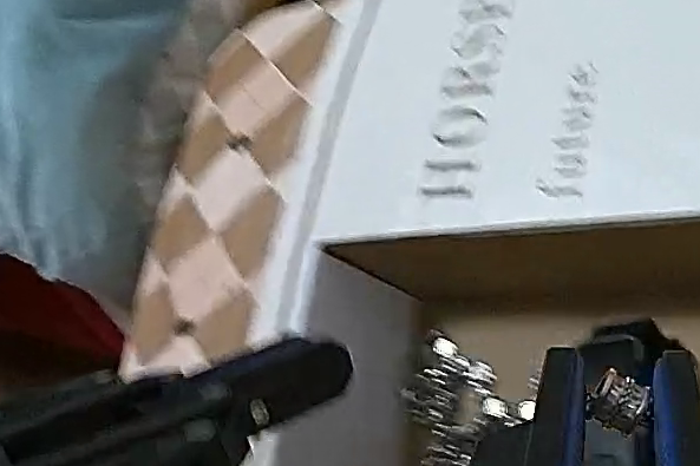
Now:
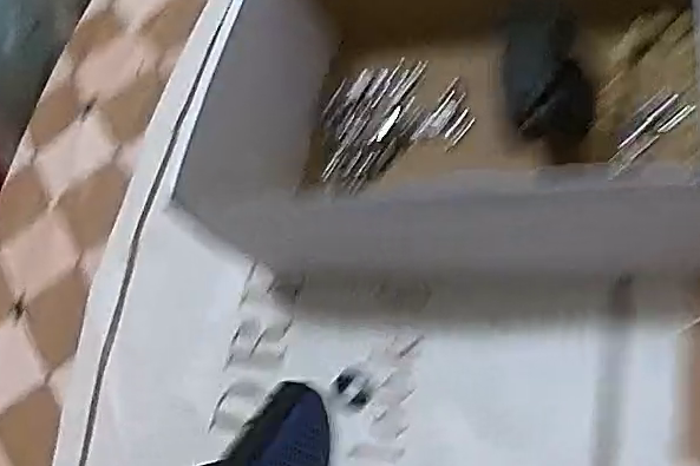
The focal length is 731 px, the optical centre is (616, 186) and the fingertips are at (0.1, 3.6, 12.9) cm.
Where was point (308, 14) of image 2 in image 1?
[374, 308]
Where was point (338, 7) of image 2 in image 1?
[407, 285]
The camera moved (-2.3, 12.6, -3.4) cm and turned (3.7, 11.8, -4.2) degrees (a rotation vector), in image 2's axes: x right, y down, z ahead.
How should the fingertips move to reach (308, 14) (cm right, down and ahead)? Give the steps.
Same point in image 1: (374, 308)
Lens distortion: noticeable, but triangulation still works here
Corrected for the turn = (374, 308) rotated by (-3.7, -11.8, 4.2) degrees = (176, 346)
Shift in y = 346 − 14 = 332 px
Pixels from centre = 346 − 186 = 160 px
Depth = (focal length × move down − pixels from centre × move ahead) / shift = (731 × 12.6 − 160 × (-3.4)) / 332 = (9210.6 − (-544)) / 332 = 9754.6 / 332 = 29.4 cm
Right of the camera ≈ -13.5 cm
Down from the camera ≈ -7.6 cm
From the fingertips = (right, down, depth) − fingertips = (-13.5, -7.6, 29.4) − (0.1, 3.6, 12.9) = (-13.6, -11.2, 16.5) cm
Is that point where the fingertips would close? no
